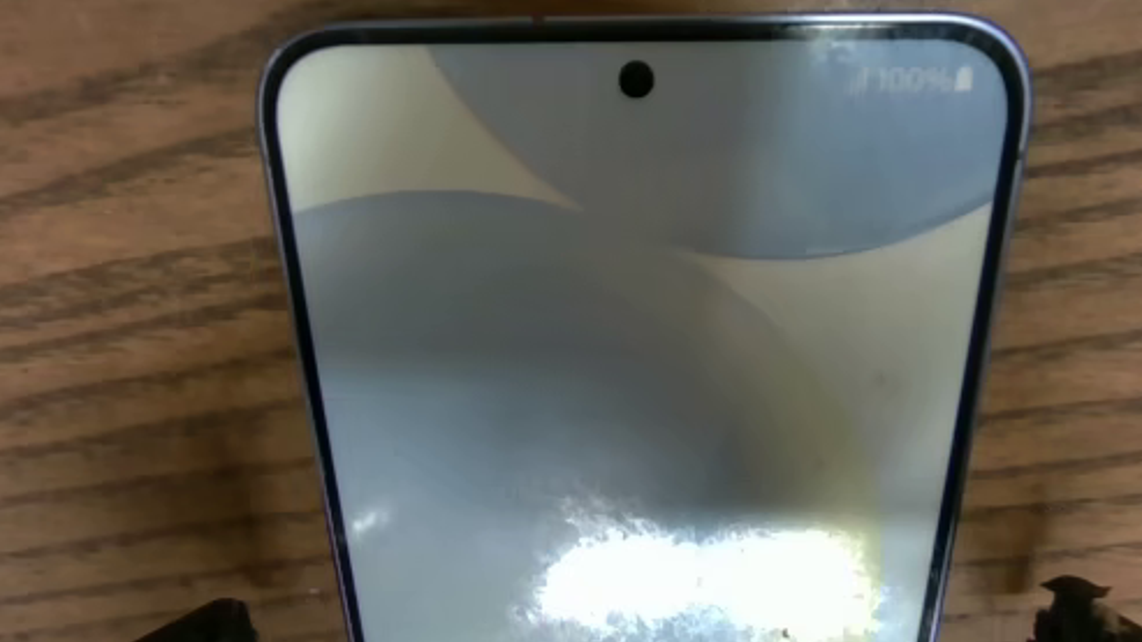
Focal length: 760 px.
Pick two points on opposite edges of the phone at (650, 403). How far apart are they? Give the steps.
Actual span ≈ 7.4 cm
Endpoints: (312, 408), (975, 400)
Apparent span = √((975 - 312)² + (408 - 400)²) = 663 px
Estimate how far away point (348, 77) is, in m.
0.072
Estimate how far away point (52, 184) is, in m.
0.084
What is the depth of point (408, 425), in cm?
8.5
